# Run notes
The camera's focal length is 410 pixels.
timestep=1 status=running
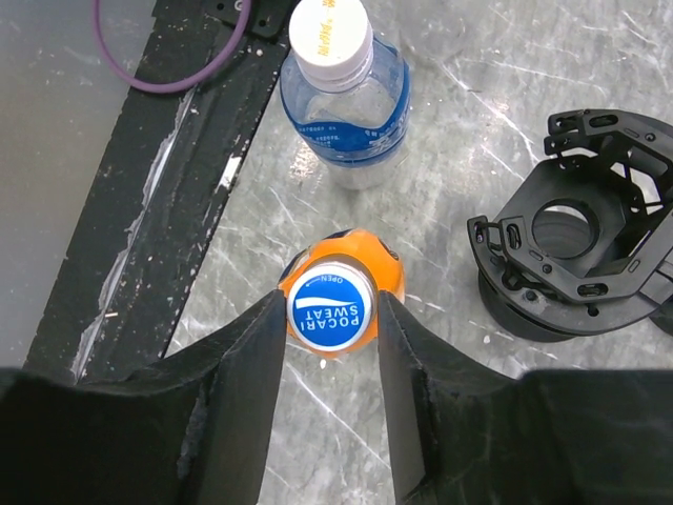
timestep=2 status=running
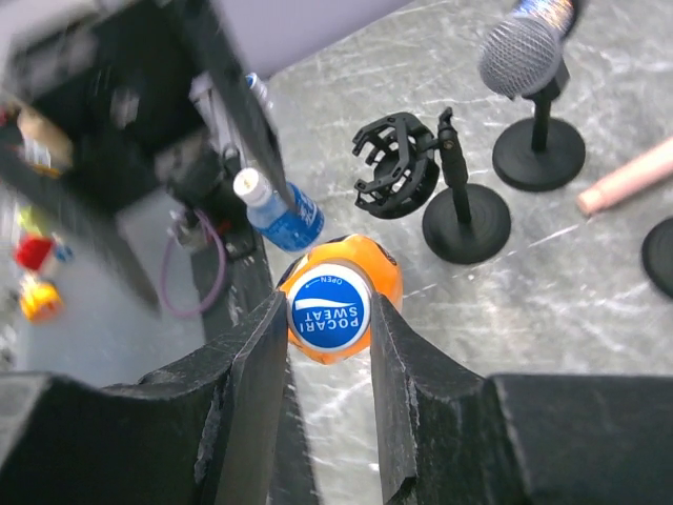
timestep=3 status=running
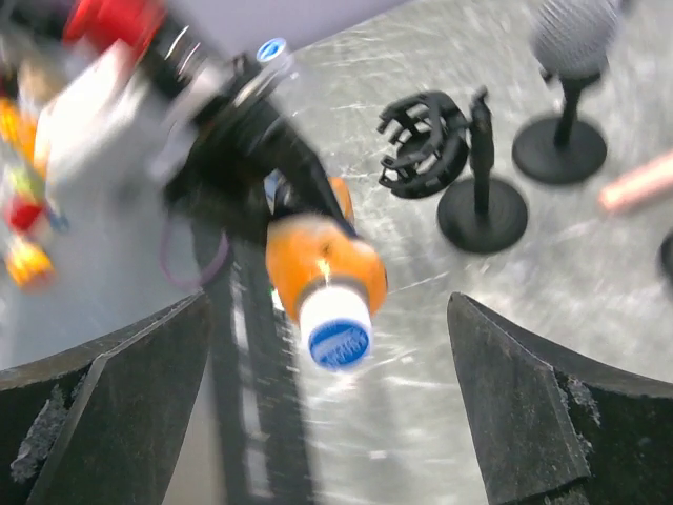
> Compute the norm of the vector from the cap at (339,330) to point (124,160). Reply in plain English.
About 9.7 centimetres apart.
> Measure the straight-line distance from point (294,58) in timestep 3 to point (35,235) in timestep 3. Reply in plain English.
56.2 centimetres
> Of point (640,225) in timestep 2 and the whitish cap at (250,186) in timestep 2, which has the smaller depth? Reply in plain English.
The whitish cap at (250,186) in timestep 2, I think.
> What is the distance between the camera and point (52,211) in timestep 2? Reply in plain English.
Maybe 19.4 centimetres.
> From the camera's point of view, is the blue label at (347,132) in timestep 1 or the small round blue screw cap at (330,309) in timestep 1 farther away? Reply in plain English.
The blue label is farther.
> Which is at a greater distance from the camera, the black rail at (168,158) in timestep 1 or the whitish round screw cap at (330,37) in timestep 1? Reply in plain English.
The black rail is more distant.
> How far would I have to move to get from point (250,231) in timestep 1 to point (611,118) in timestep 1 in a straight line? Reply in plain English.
The distance is about 27.5 centimetres.
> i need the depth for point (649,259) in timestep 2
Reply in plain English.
43.5 centimetres, roughly.
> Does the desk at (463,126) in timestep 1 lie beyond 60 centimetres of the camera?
No.
